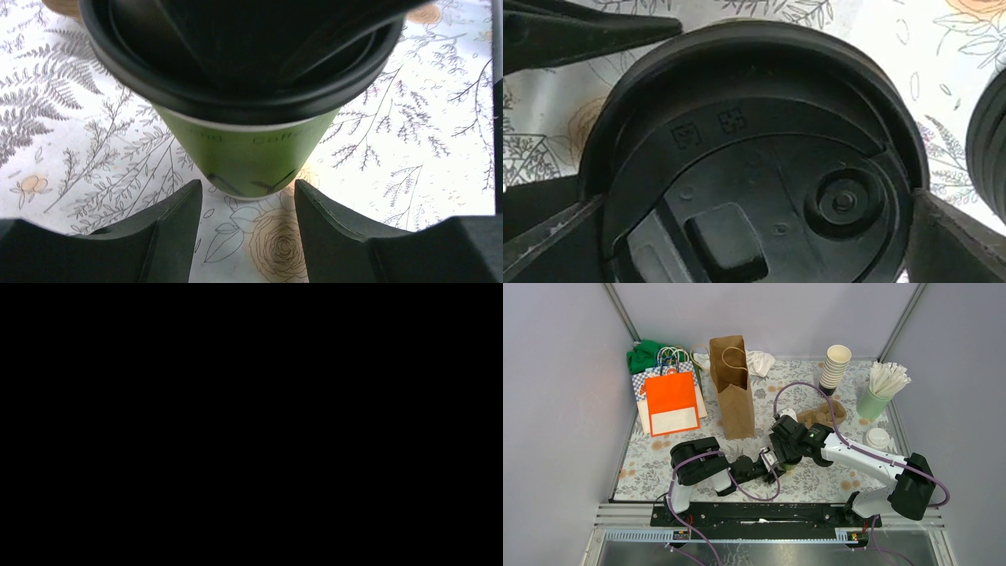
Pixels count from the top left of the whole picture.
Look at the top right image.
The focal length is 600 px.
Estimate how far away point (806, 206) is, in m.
0.14
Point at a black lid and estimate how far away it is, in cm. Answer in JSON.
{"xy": [763, 124], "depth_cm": 12.6}
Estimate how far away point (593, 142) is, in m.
0.14
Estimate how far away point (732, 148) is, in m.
0.13
